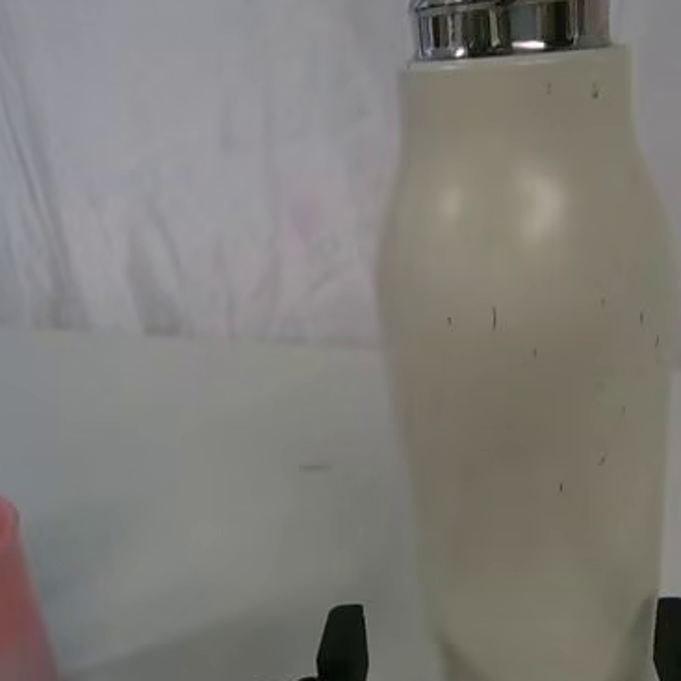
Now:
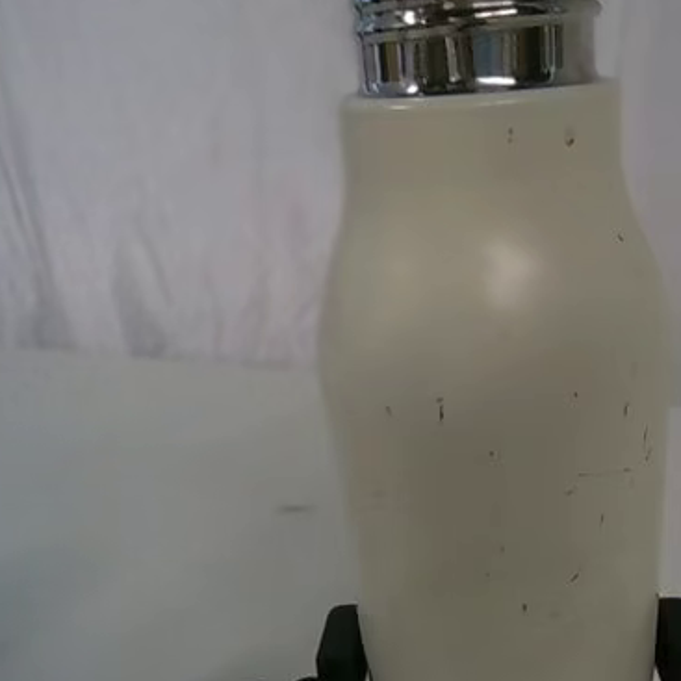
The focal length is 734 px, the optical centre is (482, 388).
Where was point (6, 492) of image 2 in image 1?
[42, 459]
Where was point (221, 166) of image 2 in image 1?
[233, 149]
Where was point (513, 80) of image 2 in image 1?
[543, 44]
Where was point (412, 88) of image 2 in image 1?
[460, 51]
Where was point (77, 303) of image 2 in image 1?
[92, 285]
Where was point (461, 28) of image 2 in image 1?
[500, 3]
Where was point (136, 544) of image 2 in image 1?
[170, 501]
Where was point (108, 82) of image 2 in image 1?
[122, 70]
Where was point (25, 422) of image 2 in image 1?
[52, 396]
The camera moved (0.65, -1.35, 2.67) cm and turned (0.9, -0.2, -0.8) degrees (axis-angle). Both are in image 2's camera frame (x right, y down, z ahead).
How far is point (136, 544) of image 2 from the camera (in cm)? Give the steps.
In image 1: (170, 501)
Lens distortion: small
Without the rotation = (170, 501) rotated by (-0.9, 0.2, 0.8) degrees = (171, 508)
Shift in y = 508 - 544 = -36 px
Pixels from centre = 508 - 388 = 120 px
Depth = (focal length * move down - pixels from centre * move ahead) / shift = (734 * (-1.35) - 120 * 2.67) / (-36) = (-990.9 - 320.4) / (-36) = -1311.3 / (-36) = 36.4 cm
